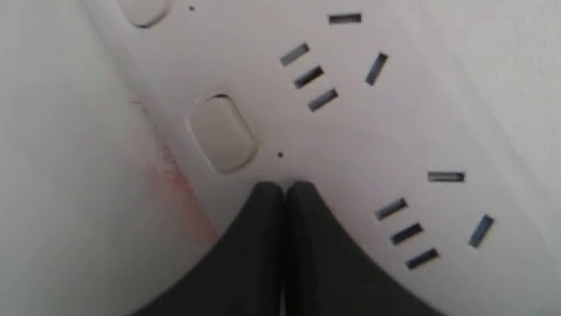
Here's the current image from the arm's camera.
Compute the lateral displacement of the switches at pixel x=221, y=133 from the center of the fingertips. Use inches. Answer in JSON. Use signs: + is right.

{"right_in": -0.6}

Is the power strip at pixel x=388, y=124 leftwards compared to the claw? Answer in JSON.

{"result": false}

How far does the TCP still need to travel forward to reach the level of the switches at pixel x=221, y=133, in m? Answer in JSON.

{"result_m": 0.021}

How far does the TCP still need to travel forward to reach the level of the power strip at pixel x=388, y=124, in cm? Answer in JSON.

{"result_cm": 1.2}

